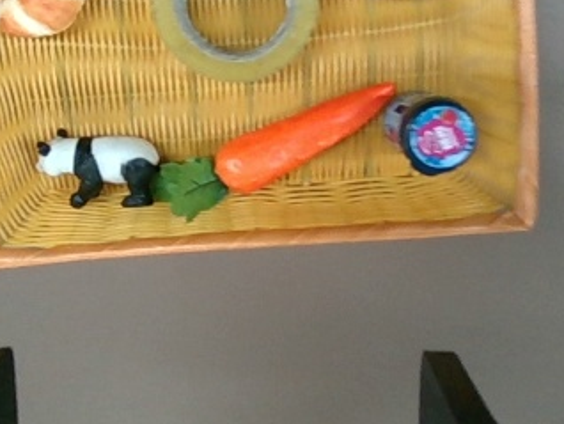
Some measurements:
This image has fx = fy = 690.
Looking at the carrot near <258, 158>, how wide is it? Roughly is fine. approximately 3 centimeters
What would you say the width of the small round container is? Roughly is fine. approximately 5 centimeters
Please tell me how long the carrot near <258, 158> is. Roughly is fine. approximately 14 centimeters
